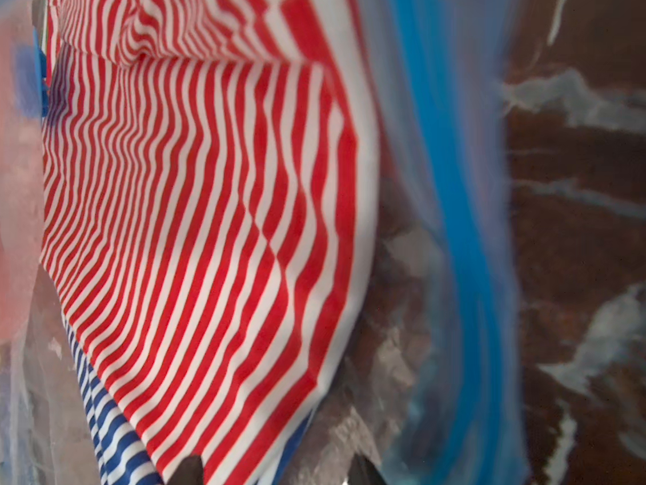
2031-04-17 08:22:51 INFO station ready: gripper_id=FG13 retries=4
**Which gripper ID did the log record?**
The log recorded the gripper ID FG13.

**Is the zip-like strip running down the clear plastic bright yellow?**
No, the strip running down the clear plastic is blue.

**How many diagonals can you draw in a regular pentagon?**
A regular pentagon has five diagonals.

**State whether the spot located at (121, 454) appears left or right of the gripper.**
Relative to the gripper, the spot located at (121, 454) is on the left.

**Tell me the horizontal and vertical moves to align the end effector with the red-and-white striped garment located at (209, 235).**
The sideways and vertical offset from the gripper's axis to the red-and-white striped garment located at (209, 235) is 24 millimetres left and 28 millimetres up.

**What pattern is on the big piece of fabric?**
Stripes

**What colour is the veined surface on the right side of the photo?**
Dark brown with pale veins

